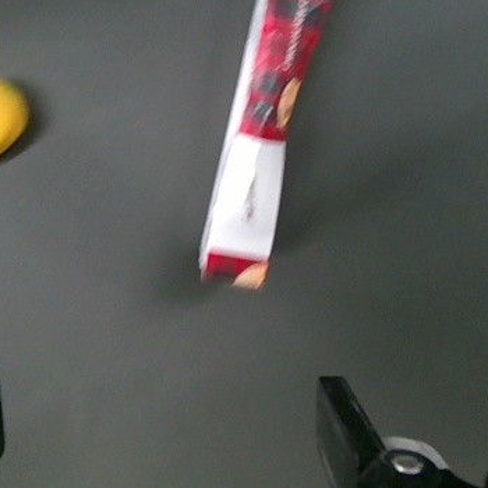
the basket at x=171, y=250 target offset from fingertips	Not in frame
the box distance (gripper tips)	20.0 centimetres
